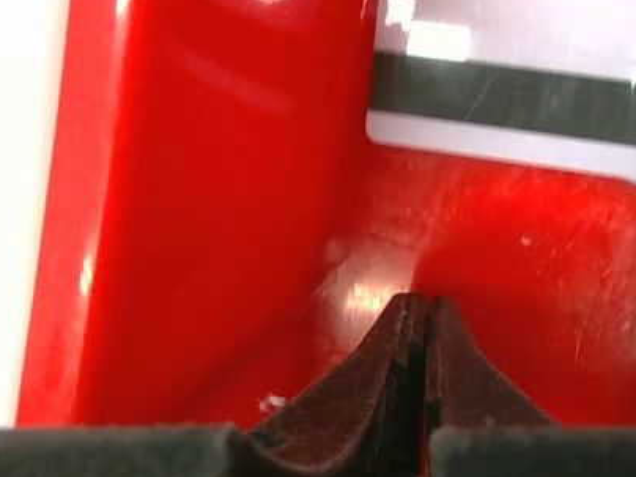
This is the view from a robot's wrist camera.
Prompt: What's the z-distance of the surface at (446, 30) from the camera?
Response: 13.5cm

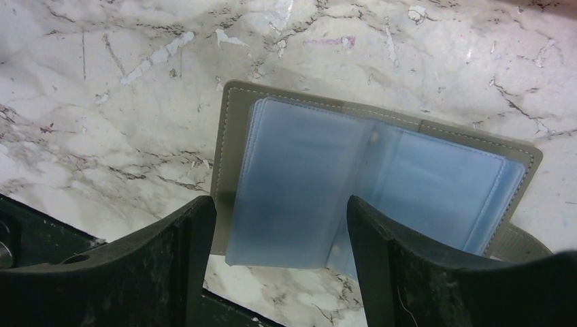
Prompt: What's the z-distance of the surface at (141, 50) from the camera?
Response: 17.7cm

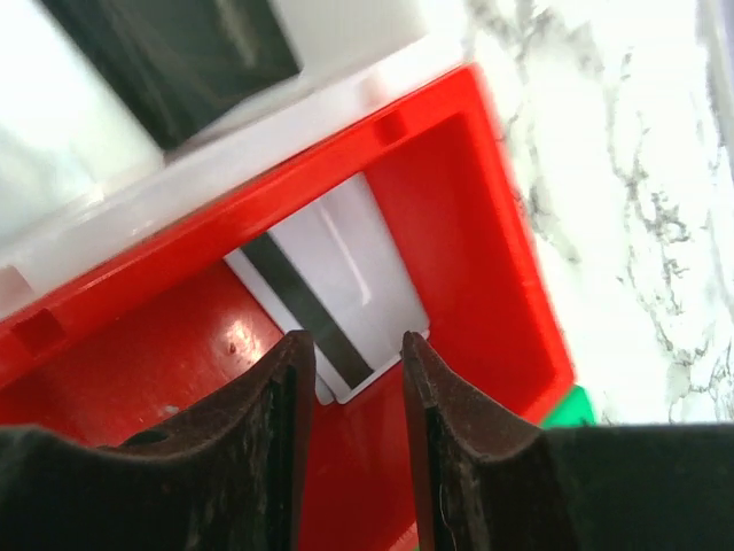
Prompt: What's the z-distance of the surface at (662, 70) from the camera?
Response: 31.2cm

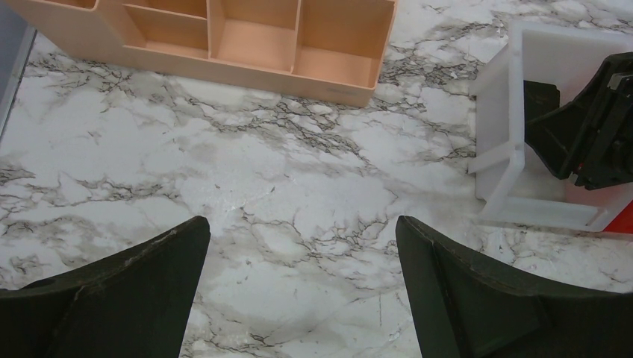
Prompt: What's the z-distance of the surface at (66, 333) from the camera?
Response: 6.3cm

